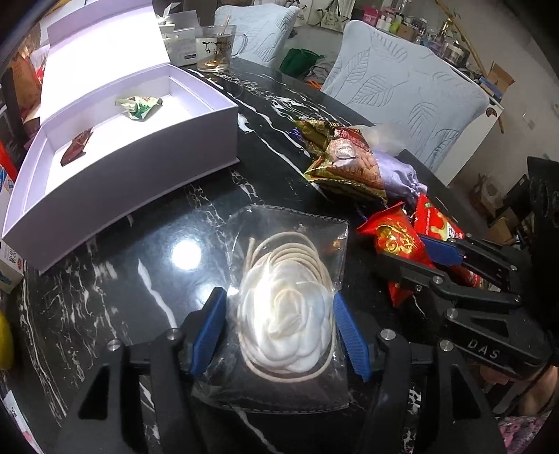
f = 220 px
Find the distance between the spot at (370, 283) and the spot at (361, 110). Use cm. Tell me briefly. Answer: Close to 52.1 centimeters.
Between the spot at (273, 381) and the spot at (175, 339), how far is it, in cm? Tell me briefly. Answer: It's about 5.8 centimeters.
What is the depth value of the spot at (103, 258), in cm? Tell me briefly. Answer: The camera is 12.0 centimeters from the spot at (103, 258).
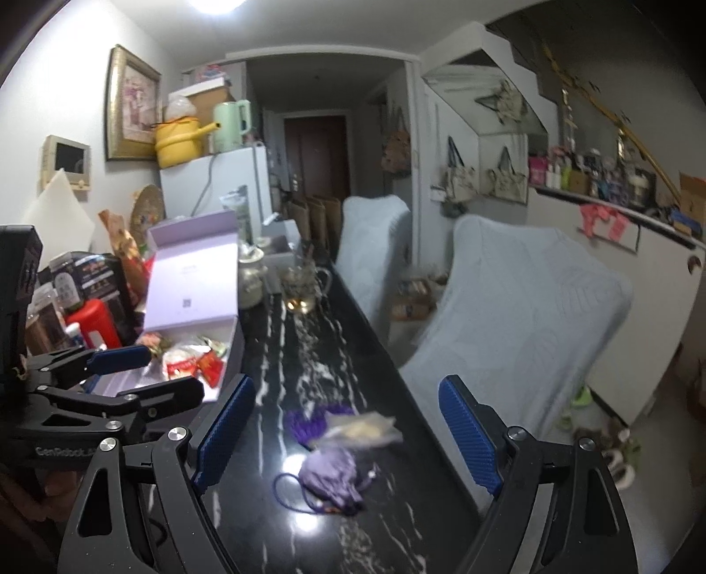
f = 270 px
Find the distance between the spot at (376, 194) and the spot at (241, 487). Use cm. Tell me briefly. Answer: Close to 345.9 centimeters.
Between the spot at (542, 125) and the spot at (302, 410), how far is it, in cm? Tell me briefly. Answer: It's about 200.8 centimeters.
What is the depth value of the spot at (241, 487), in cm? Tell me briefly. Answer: The camera is 23.9 centimeters from the spot at (241, 487).
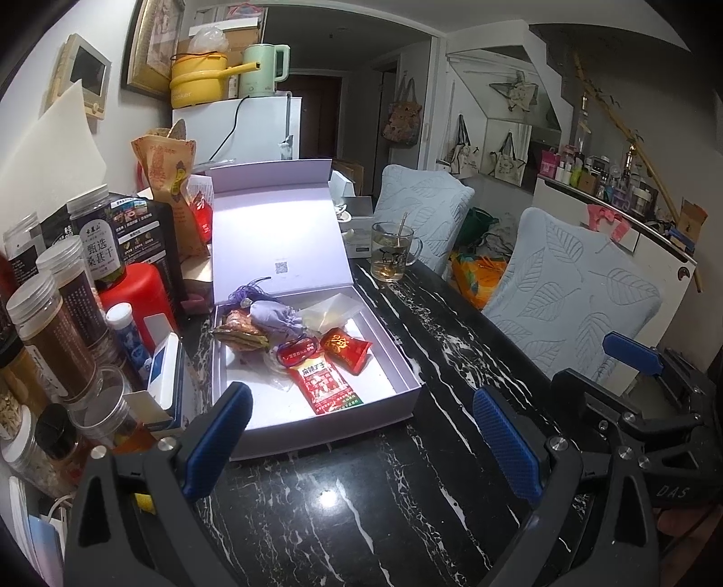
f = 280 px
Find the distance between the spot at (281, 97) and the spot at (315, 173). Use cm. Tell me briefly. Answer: Close to 66.3 centimeters.
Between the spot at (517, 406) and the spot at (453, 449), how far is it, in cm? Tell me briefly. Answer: It's about 12.6 centimeters.
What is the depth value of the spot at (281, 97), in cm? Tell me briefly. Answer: The camera is 80.0 centimeters from the spot at (281, 97).
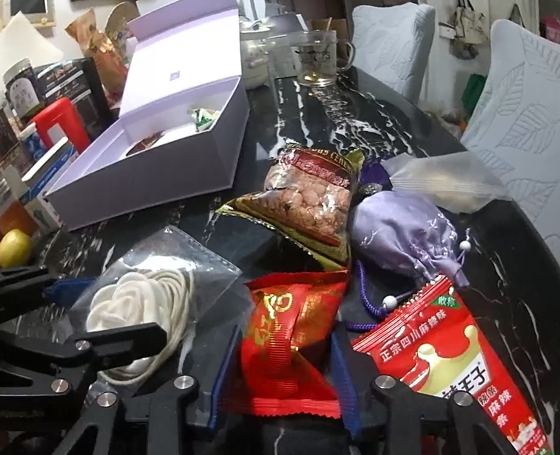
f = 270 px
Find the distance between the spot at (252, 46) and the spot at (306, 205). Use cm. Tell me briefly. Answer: Close to 43.9 centimeters.
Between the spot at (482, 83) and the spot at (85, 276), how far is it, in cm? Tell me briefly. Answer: It's about 217.5 centimeters.
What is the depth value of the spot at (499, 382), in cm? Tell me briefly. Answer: The camera is 6.8 centimeters from the spot at (499, 382).
